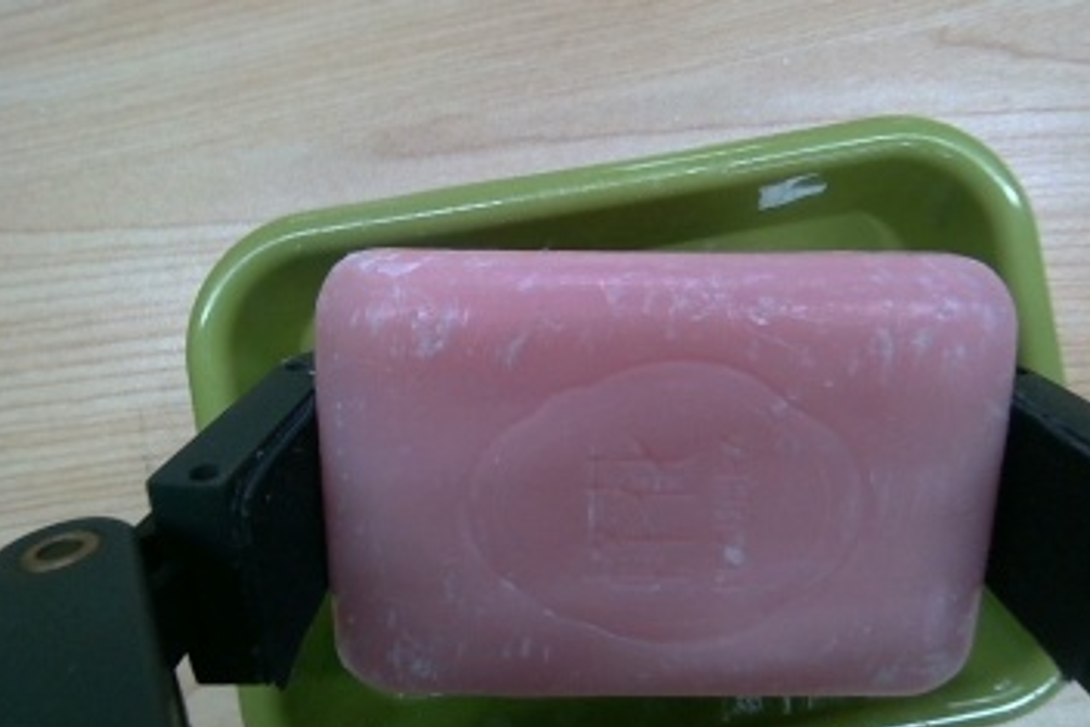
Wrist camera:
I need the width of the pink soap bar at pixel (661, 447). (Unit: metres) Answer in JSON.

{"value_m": 0.048}

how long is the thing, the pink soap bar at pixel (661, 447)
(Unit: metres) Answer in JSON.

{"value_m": 0.072}

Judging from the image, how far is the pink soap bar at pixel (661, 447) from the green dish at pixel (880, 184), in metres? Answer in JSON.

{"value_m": 0.068}

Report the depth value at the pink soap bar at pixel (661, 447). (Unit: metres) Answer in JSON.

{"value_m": 0.068}

